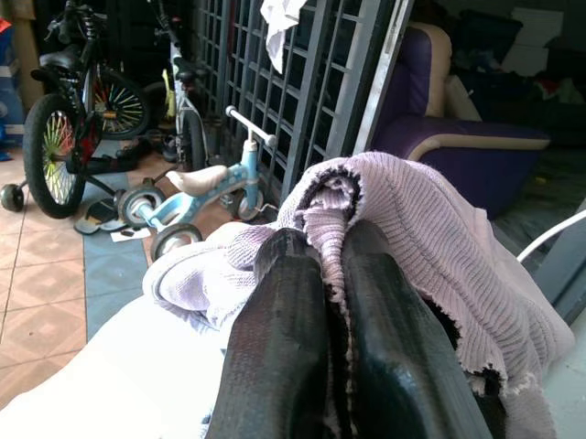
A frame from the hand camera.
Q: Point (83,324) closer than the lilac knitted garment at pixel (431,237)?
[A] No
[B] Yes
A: [A] No
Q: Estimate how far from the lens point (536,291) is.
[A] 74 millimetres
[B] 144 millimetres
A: [B] 144 millimetres
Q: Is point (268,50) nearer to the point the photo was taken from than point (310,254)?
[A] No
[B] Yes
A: [A] No
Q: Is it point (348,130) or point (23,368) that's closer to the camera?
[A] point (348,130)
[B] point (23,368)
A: [B] point (23,368)
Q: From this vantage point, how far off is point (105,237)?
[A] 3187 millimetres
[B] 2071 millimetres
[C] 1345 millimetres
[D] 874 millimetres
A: [C] 1345 millimetres
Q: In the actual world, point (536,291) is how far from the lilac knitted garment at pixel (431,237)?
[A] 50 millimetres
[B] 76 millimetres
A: [B] 76 millimetres
